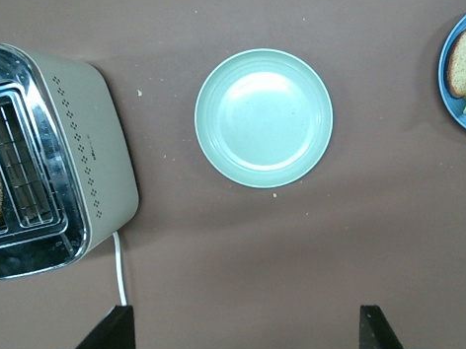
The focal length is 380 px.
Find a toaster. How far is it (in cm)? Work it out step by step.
Pixel: (39, 112)
Opposite edges: (45, 54), (45, 270)
Apparent size = 270 - 54 = 216 px
Actual size ≈ 24.2 cm
Distance = focal length × actual size / apparent size = 380 × 24.2 / 216 = 42.6 cm
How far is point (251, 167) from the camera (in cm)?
57.7
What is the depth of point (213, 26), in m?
0.552
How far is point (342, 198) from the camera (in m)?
0.592
